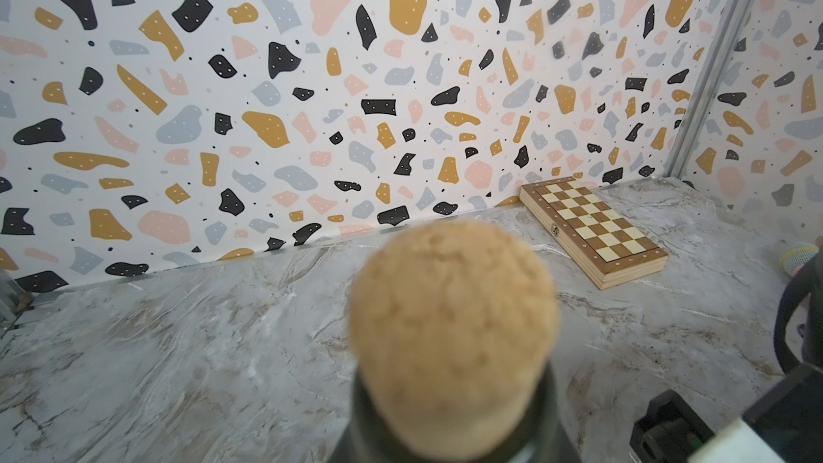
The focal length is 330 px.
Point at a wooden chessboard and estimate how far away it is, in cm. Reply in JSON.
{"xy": [614, 252], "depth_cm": 50.4}
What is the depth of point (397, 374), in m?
0.061
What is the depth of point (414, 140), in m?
0.555
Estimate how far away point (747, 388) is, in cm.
37.4
